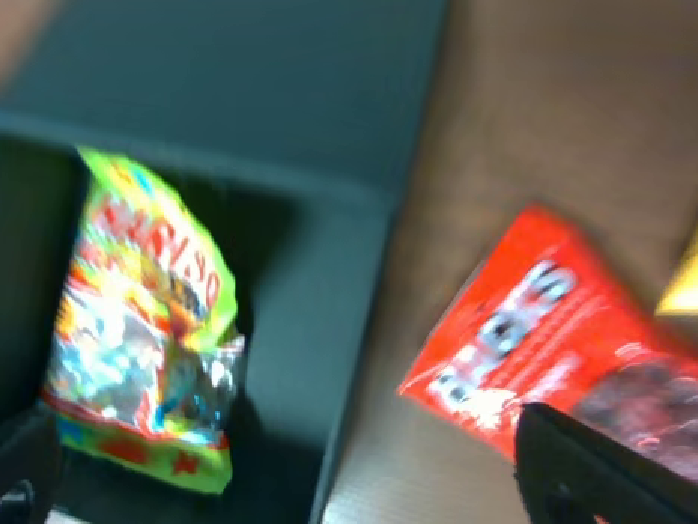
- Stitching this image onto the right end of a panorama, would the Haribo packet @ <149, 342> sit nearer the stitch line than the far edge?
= yes
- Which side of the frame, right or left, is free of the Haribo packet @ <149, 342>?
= right
